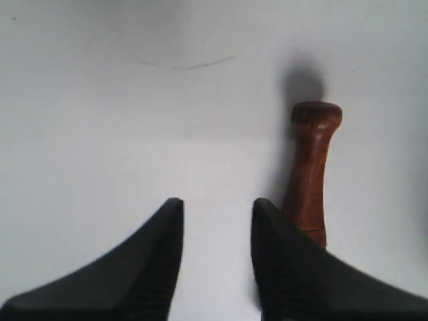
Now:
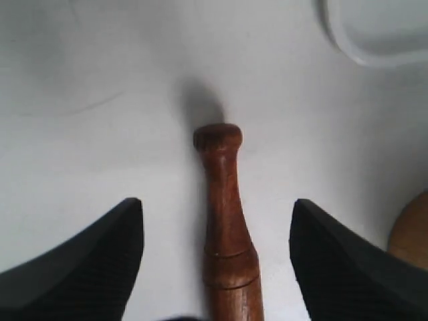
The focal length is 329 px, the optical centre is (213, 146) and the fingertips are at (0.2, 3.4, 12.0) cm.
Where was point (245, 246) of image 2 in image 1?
[320, 224]
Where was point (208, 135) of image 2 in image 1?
[314, 111]
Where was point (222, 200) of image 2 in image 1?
[309, 177]
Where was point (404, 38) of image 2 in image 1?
out of view
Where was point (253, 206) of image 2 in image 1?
[331, 189]
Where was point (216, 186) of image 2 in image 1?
[305, 162]
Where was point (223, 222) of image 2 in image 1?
[305, 198]
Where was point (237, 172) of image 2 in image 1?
[327, 152]
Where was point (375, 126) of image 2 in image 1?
out of view
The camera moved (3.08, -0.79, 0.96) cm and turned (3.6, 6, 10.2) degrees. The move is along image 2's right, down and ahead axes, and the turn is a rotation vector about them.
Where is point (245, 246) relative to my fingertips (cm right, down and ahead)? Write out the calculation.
Same point in image 1: (320, 224)
Lens distortion: small
With the camera's turn undone = (320, 224) rotated by (-3.6, -6, -10.2) degrees = (298, 226)
Disparity in x = 298 − 245 = 53 px
Pixels from centre = 298 − 213 = 85 px
Depth = (focal length × move right − pixels from centre × move ahead) / disparity = (329 × 3.08 − 85 × 0.96) / 53 = (1013.32 − 81.6) / 53 = 931.72 / 53 = 17.6 cm
Right of the camera = (x − centre x) × depth / focal length = (245 − 213) × 17.6 / 329 = 1.7 cm
Down from the camera = (y − centre y) × depth / focal length = (246 − 146) × 17.6 / 329 = 5.3 cm
Offset = (right, down, depth) − fingertips = (1.7, 5.3, 17.6) − (0.2, 3.4, 12.0) = (1.5, 1.9, 5.6) cm
Is that point where the fingertips would close? no
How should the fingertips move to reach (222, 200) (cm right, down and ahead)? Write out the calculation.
Same point in image 1: (309, 177)
Lens distortion: small
With the camera's turn undone = (309, 177) rotated by (-3.6, -6, -10.2) degrees = (279, 183)
Disparity in x = 279 − 222 = 57 px
Pixels from centre = 279 − 213 = 66 px
Depth = (focal length × move right − pixels from centre × move ahead) / disparity = (329 × 3.08 − 66 × 0.96) / 57 = (1013.32 − 63.36) / 57 = 949.96 / 57 = 16.7 cm
Right of the camera = (x − centre x) × depth / focal length = (222 − 213) × 16.7 / 329 = 0.5 cm
Down from the camera = (y − centre y) × depth / focal length = (200 − 146) × 16.7 / 329 = 2.7 cm
Offset = (right, down, depth) − fingertips = (0.5, 2.7, 16.7) − (0.2, 3.4, 12.0) = (0.3, -0.7, 4.7) cm
Is that point where the fingertips would close? no
